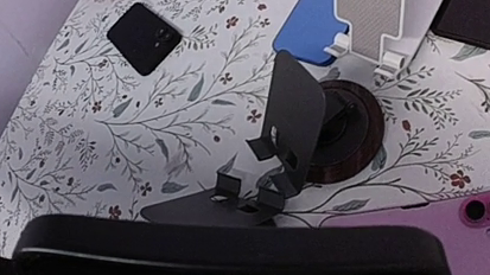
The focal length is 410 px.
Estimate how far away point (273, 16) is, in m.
0.43
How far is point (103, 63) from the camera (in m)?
0.56
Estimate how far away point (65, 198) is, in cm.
45.4
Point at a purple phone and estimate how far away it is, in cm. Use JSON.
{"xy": [478, 231], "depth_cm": 22.4}
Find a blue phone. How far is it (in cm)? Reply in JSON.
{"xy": [312, 25], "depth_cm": 39.0}
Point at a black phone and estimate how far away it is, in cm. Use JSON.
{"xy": [144, 37], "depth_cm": 52.3}
